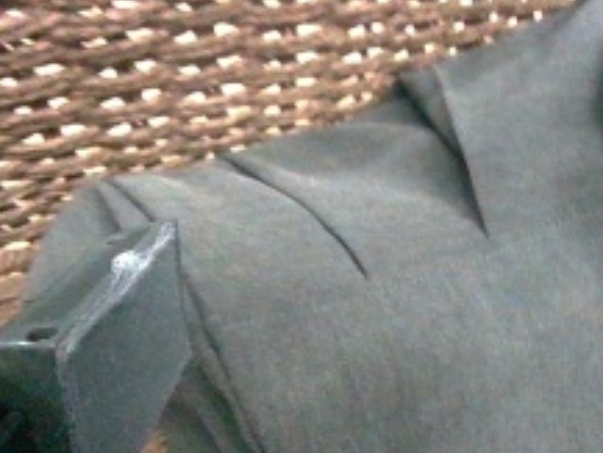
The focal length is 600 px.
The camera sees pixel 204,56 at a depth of 7.4 inches.
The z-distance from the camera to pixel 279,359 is 6.1 inches.
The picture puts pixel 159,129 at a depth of 8.1 inches.
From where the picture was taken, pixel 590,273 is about 7.0 inches away.
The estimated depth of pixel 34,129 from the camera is 7.3 inches.
